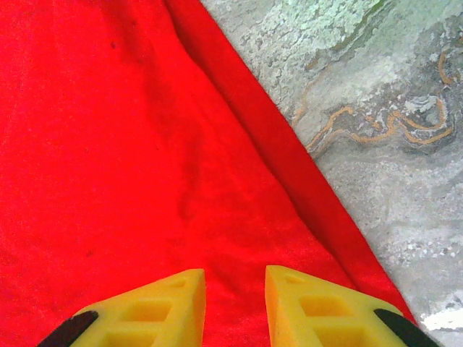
TCP correction for the red t-shirt at 131,144 (cm) = 6 to the left; 2 up
the red t-shirt at 131,144 along-axis offset from the fingertips (cm) = 9
